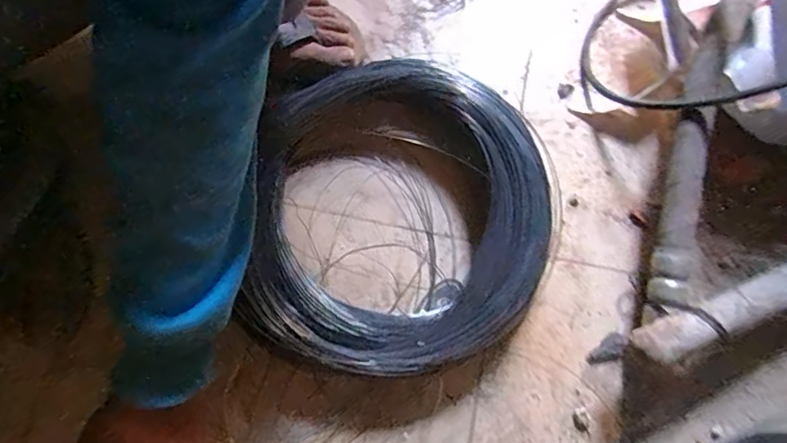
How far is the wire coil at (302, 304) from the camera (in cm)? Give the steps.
Edges: (393, 59), (393, 375)
Real size ≈ 30.7 cm
Size in pixels = 375 - 59 = 316 px
Focal length ≈ 540 px
Distance = focal length * real size / size in pixels = 540 * 30.7 / 316 = 52.5 cm
